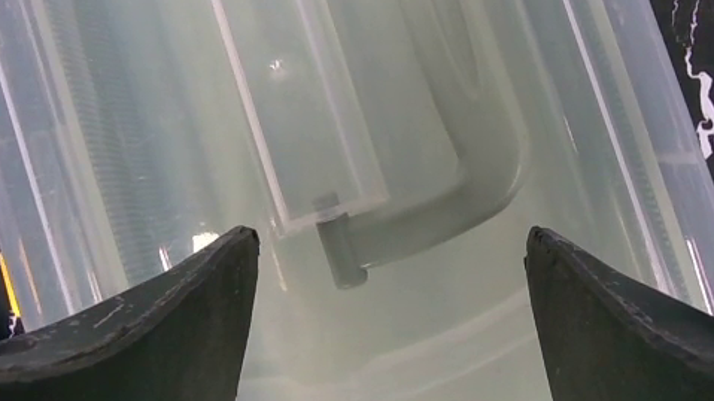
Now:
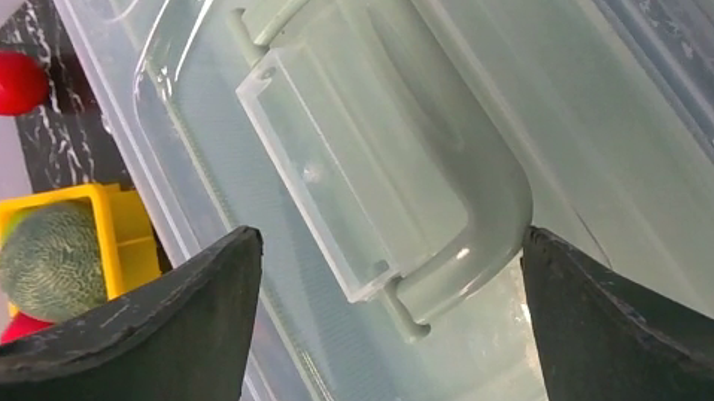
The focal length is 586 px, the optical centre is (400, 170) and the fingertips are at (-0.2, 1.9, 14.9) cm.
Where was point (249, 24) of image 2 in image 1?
out of view
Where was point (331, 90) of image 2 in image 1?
out of view
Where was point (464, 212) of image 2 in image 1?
[458, 167]
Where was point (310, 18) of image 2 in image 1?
out of view
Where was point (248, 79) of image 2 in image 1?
out of view
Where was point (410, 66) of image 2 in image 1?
out of view
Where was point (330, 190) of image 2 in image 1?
[297, 95]
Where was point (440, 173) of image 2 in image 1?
[440, 117]
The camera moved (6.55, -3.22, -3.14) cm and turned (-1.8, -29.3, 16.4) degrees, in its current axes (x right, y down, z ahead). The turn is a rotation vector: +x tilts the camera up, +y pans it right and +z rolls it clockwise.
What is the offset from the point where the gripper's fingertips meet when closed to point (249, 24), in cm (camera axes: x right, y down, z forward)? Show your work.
Match in image 1: out of view, so can't triangulate
Estimated depth ≈ 19.0 cm
Right of the camera = (x - centre x) · depth / focal length = (249 - 400) · 19.0 / 586 = -4.9 cm
Down from the camera = (y - centre y) · depth / focal length = (24 - 170) · 19.0 / 586 = -4.7 cm
Offset = (right, down, depth) - fingertips = (-4.9, -4.7, 19.0) - (-0.2, 1.9, 14.9) = (-4.7, -6.6, 4.1) cm
Between the fingers? no
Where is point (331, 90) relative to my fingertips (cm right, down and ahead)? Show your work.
Match in image 1: out of view, so can't triangulate
Estimated depth ≈ 17.3 cm
Right of the camera = (x - centre x) · depth / focal length = (331 - 400) · 17.3 / 586 = -2.0 cm
Down from the camera = (y - centre y) · depth / focal length = (90 - 170) · 17.3 / 586 = -2.4 cm
Offset = (right, down, depth) - fingertips = (-2.0, -2.4, 17.3) - (-0.2, 1.9, 14.9) = (-1.8, -4.3, 2.4) cm
Between the fingers? no
